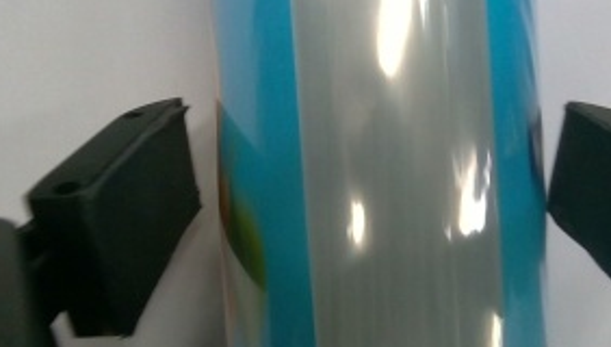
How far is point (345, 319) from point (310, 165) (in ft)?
0.078

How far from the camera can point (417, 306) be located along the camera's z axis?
70mm

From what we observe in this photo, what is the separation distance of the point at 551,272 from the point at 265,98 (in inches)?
3.99

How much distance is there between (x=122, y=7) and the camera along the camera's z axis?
0.357 feet

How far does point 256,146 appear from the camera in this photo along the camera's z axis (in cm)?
7.5

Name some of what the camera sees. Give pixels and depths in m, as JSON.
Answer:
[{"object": "blue-and-silver tube", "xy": [380, 181], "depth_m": 0.070}]

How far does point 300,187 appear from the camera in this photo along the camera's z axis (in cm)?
7.2

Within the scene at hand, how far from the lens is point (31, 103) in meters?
0.105

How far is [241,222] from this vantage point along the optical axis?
0.254 ft

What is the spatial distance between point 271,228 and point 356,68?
28 millimetres

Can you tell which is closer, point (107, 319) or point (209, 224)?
point (107, 319)

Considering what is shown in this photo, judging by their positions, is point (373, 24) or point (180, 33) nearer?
point (373, 24)

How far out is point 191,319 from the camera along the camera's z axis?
0.111 m

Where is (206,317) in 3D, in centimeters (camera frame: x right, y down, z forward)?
(-2.3, 3.4, 11.2)

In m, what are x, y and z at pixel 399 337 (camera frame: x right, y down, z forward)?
(0.014, 0.025, 0.070)

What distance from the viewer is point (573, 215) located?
0.091 metres
